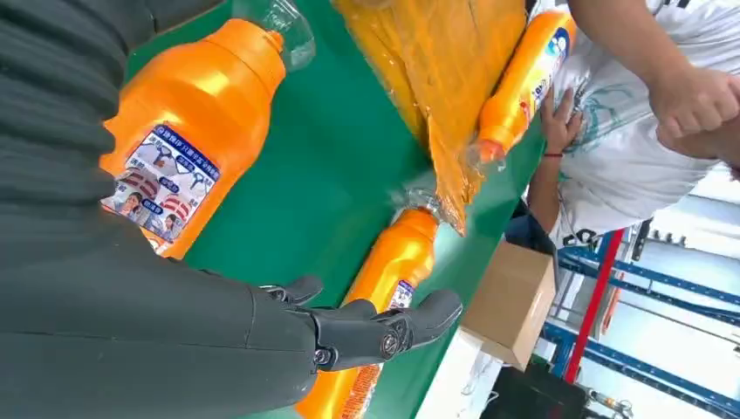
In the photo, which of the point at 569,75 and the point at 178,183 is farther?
the point at 569,75

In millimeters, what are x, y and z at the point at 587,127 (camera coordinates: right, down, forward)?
(459, -179, 792)

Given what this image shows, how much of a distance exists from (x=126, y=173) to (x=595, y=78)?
0.858m

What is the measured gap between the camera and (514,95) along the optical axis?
569 millimetres

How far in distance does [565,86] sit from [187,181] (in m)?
0.805

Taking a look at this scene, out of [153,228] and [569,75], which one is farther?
[569,75]

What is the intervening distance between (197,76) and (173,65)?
14 mm

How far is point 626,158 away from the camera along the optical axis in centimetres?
75.3

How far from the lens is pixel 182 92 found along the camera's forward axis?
0.655ft

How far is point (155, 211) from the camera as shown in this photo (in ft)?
0.656

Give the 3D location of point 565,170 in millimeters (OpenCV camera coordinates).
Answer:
(442, -95, 853)

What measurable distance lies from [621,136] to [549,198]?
0.630 feet

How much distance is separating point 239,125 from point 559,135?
30.83 inches

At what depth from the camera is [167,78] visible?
198mm

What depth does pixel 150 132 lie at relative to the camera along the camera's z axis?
19.6 centimetres

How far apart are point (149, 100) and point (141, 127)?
0.050 feet

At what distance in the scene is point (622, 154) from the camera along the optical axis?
0.756m

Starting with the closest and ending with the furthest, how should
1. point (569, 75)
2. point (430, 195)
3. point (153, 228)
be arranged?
1. point (153, 228)
2. point (430, 195)
3. point (569, 75)

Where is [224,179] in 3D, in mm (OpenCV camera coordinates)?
(-88, -20, 227)

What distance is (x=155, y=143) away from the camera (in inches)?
7.77

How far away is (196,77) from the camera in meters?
0.201

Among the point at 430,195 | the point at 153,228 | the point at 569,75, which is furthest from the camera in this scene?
the point at 569,75

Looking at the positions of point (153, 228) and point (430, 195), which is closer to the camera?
point (153, 228)
